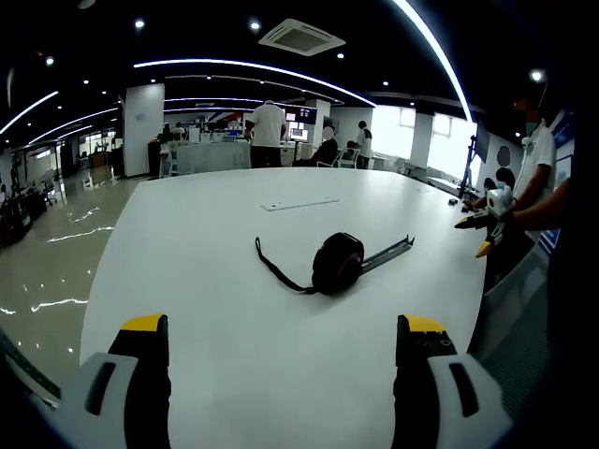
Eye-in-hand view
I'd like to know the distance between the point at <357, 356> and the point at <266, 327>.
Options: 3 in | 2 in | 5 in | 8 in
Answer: 5 in
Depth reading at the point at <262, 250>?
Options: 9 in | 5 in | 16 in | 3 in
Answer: 16 in
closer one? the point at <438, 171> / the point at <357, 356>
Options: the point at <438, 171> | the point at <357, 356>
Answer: the point at <357, 356>
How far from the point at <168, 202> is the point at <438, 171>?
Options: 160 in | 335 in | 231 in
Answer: 231 in
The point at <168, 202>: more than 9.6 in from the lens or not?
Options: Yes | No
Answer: Yes
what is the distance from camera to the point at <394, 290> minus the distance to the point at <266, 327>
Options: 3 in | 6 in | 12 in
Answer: 3 in
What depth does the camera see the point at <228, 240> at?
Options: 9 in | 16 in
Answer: 16 in
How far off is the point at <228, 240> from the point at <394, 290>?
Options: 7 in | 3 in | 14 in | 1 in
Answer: 14 in
